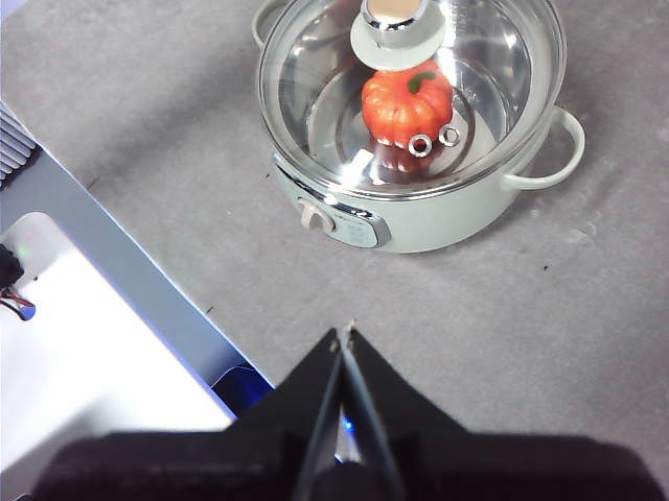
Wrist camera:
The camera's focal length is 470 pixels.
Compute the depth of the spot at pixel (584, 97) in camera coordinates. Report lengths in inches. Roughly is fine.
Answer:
Approx. 19 inches.
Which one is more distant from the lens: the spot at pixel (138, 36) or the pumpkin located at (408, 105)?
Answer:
The spot at pixel (138, 36).
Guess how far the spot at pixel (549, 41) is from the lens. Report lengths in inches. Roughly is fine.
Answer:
Approx. 14 inches.
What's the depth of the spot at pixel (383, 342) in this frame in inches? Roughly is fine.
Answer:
Approx. 17 inches.
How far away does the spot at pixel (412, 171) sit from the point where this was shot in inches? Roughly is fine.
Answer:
Approx. 18 inches.
